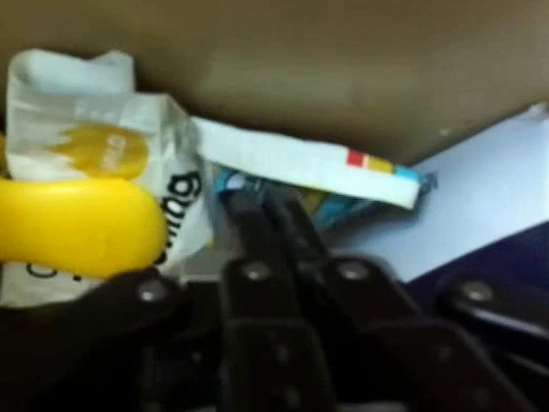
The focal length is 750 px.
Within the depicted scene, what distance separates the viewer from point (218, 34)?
134 mm

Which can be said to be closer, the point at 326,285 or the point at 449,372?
the point at 449,372

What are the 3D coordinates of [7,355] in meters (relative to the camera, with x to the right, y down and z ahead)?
(-0.037, 0.021, 0.100)

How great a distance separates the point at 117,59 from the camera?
0.14 meters

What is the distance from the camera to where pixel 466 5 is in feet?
0.40

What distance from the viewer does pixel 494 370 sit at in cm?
10.3

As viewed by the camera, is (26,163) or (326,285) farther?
(26,163)

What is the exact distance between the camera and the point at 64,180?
0.535ft

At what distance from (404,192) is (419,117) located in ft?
0.06

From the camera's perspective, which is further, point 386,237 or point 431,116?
point 386,237

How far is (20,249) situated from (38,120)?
0.04 meters

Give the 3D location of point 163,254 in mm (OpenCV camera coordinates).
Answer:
(-27, 12, 182)

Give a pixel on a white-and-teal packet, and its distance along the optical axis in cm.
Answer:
(307, 165), 16.9 cm

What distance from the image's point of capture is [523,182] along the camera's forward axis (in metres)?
0.17

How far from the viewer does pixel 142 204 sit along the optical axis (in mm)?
168

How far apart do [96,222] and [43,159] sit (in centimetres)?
1.9

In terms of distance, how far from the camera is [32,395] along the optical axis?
93 mm

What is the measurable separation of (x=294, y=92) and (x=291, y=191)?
0.91 inches
